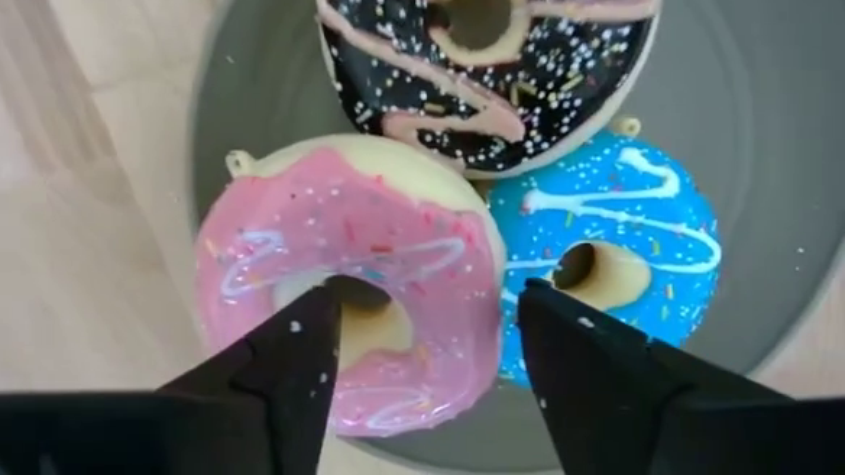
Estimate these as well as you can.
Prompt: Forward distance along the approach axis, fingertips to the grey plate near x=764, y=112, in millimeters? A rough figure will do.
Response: 63

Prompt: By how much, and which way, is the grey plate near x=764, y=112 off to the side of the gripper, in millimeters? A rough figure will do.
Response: 118 right

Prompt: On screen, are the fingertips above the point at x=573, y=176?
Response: no

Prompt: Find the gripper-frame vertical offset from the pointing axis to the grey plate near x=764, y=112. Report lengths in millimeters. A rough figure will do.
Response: 34 up

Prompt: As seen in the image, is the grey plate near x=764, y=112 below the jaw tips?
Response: no

